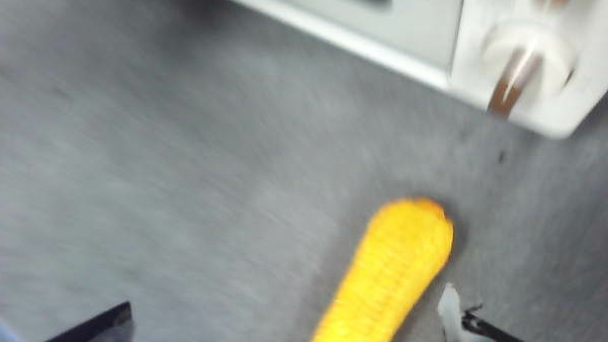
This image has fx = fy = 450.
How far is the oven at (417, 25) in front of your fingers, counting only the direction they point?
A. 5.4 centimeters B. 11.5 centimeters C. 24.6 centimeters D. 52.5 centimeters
B
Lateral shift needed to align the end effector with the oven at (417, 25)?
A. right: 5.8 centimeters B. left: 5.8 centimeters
A
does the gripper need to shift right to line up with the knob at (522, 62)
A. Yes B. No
A
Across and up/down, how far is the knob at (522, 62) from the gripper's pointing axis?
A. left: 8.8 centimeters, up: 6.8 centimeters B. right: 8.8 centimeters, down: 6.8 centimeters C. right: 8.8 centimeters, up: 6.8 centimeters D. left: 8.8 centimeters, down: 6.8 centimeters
C
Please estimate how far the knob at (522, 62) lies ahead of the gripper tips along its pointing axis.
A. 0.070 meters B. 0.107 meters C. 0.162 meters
A
